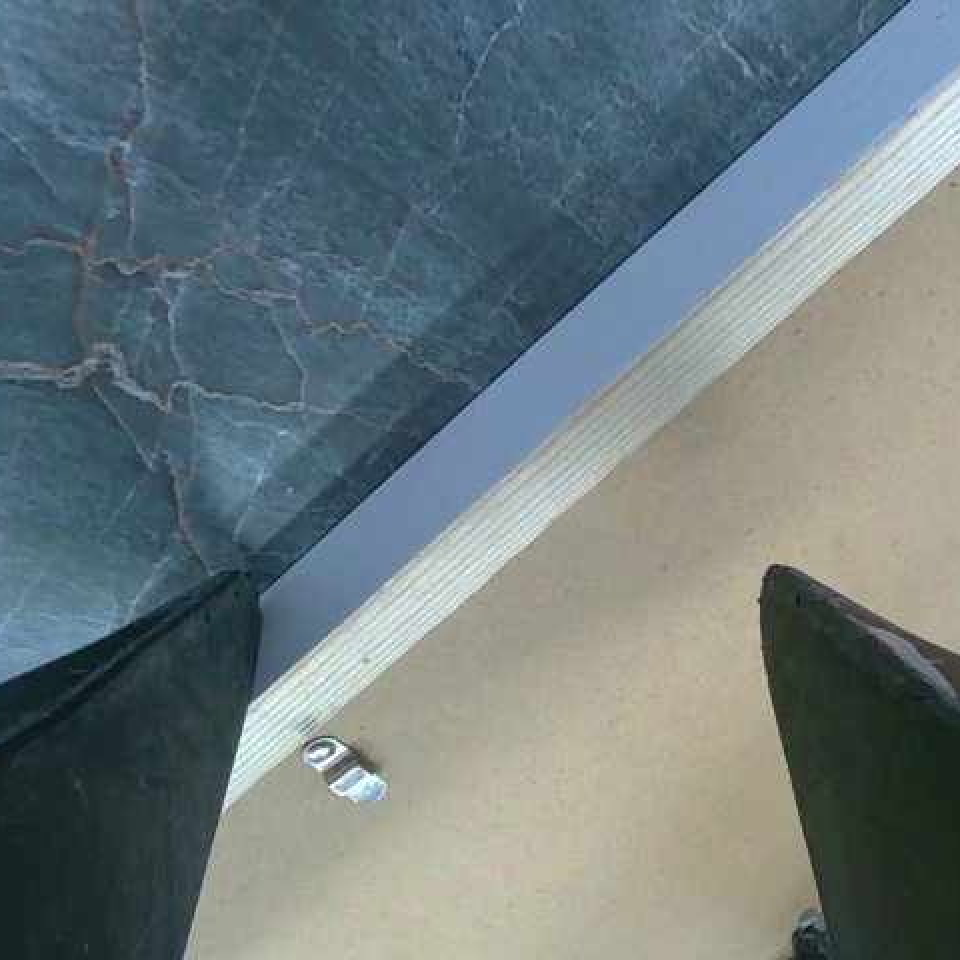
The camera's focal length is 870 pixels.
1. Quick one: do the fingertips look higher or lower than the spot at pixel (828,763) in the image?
higher
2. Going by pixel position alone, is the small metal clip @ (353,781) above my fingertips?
no
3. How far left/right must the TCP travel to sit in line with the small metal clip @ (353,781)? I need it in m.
left 0.032 meters
